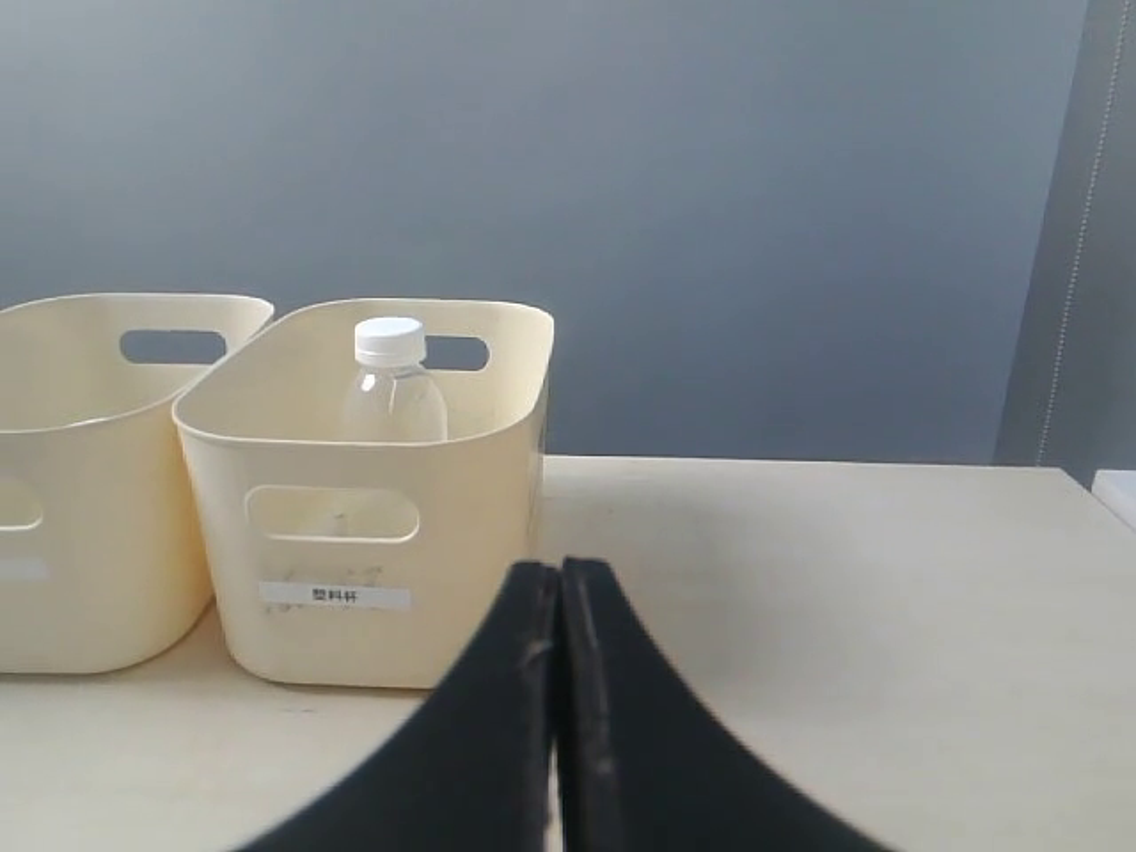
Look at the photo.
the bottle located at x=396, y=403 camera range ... 20 inches
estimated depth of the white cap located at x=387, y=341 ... 19 inches
